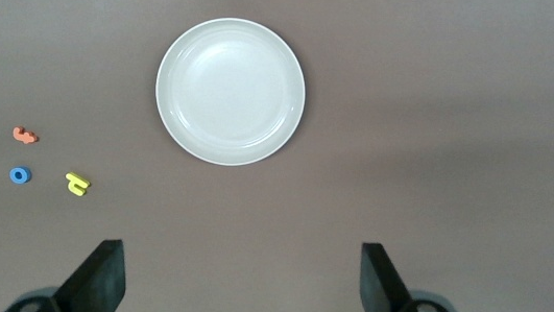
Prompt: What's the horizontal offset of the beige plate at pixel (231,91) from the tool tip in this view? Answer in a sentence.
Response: For the fingers to line up with the beige plate at pixel (231,91), the hand should shift 0.043 metres left.

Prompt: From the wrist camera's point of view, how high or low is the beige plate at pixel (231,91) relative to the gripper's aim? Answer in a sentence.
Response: In the end effector frame, the vertical misalignment between the approach axis and the beige plate at pixel (231,91) is 0.033 metres up.

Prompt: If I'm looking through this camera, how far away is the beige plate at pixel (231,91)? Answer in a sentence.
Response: The depth of the beige plate at pixel (231,91) is 0.556 metres.

